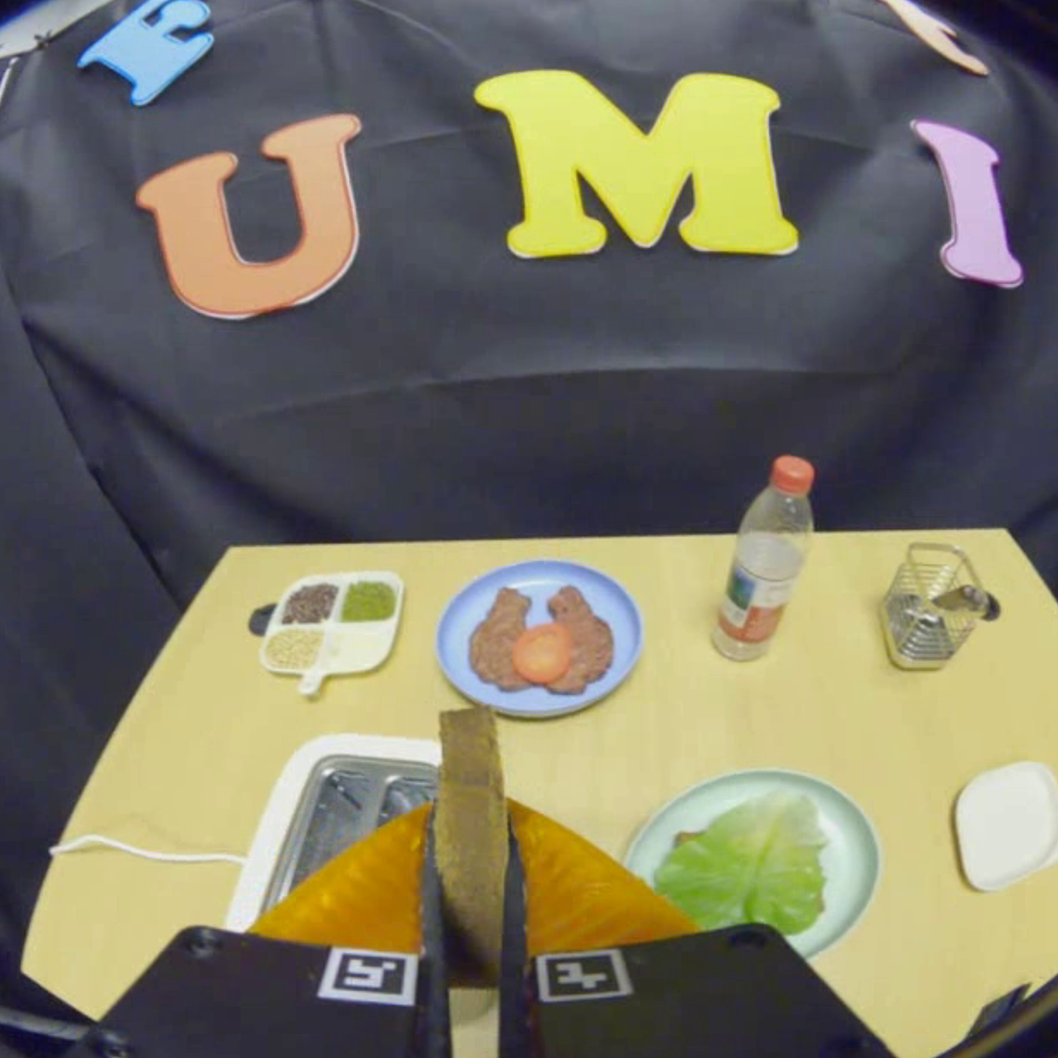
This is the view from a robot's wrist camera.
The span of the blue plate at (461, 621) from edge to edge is 21.0 cm.
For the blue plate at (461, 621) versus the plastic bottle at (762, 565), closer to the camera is the plastic bottle.
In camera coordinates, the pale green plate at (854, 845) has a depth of 29.8 cm.
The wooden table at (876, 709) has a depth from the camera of 40.8 cm.
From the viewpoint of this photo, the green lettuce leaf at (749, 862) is 30.5 cm away.
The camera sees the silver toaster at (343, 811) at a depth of 29.9 cm.
